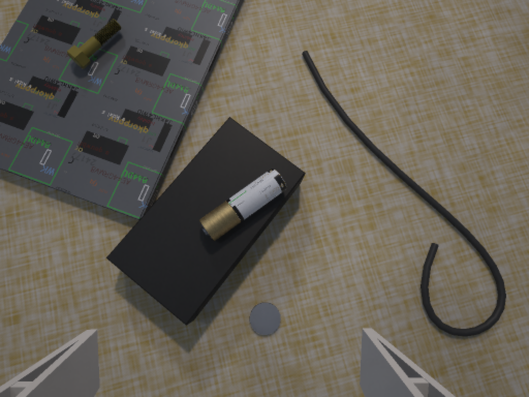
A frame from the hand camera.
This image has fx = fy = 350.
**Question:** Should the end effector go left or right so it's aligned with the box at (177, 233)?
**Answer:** left

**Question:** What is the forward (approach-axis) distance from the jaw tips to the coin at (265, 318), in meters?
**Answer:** 0.104 m

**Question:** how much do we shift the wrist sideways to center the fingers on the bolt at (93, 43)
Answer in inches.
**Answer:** left 3.8 in

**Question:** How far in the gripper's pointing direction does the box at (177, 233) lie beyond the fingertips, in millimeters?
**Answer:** 98 mm

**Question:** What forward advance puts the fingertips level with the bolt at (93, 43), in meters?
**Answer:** 0.148 m

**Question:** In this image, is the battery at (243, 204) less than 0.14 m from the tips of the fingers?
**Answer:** yep

